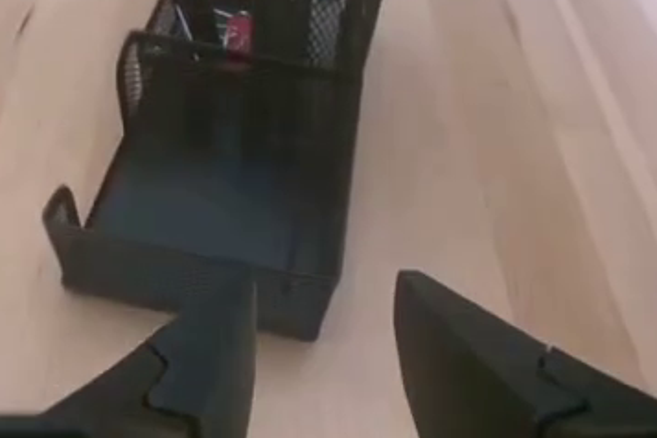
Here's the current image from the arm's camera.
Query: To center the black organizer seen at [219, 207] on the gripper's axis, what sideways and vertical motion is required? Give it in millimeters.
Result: You'd move 33 millimeters left and 34 millimeters down.
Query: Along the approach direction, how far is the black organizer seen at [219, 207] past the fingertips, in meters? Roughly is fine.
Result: I'd say 0.15 meters.
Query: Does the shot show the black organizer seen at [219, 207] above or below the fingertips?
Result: In the shot, the black organizer seen at [219, 207] is above the fingertips.
